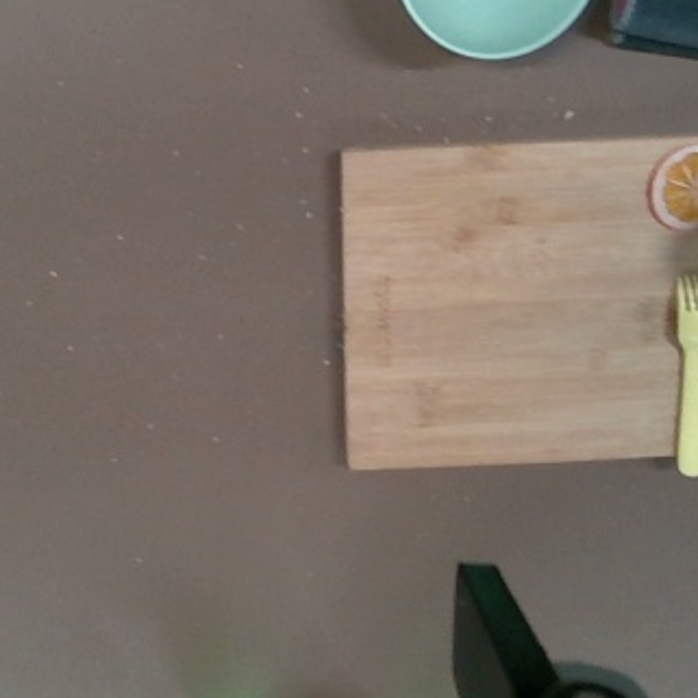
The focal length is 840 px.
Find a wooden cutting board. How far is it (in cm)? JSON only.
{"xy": [509, 268], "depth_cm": 57.5}
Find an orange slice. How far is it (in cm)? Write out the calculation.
Pixel: (692, 185)
Edges: (692, 144), (692, 227)
Apparent size = 227 - 144 = 83 px
Physical size: about 5.5 cm
Distance = focal length * physical size / apparent size = 840 * 5.5 / 83 = 55.7 cm
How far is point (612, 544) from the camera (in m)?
0.658
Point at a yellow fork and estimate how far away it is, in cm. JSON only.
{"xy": [696, 322], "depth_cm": 57.4}
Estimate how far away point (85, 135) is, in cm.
56.3
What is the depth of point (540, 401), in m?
0.606
